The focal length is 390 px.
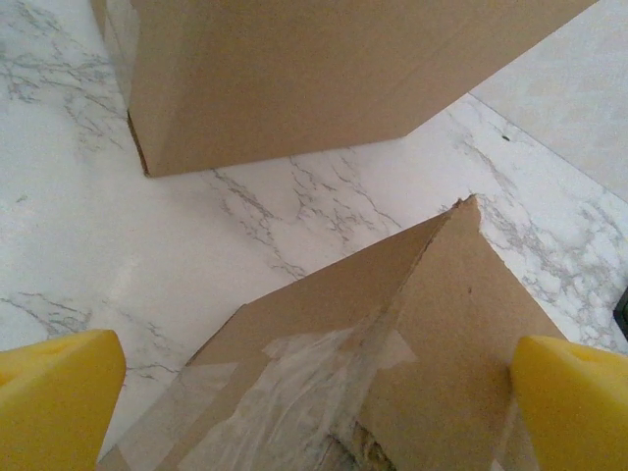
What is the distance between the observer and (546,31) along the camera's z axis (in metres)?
0.228

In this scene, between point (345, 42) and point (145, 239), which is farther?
point (145, 239)

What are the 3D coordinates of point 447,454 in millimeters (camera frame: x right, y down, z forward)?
(27, 45, 77)

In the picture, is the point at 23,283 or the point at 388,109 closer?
the point at 23,283

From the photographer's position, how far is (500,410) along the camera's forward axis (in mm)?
90

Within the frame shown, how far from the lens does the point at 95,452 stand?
0.086 metres

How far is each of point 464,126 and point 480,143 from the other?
0.026 m

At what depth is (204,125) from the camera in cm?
18.8

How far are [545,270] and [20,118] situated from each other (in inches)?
18.01

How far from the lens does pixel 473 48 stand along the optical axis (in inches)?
8.31

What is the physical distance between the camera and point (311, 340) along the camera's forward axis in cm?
9.9

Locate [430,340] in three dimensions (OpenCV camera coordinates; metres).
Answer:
(0.026, 0.023, 0.085)

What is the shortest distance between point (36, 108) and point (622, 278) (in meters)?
0.617

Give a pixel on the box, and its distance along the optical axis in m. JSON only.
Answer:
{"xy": [392, 343], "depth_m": 0.078}

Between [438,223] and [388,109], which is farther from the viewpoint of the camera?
[388,109]

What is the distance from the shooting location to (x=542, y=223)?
424mm

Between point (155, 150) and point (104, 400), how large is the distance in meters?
0.146

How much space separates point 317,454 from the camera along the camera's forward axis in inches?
2.53
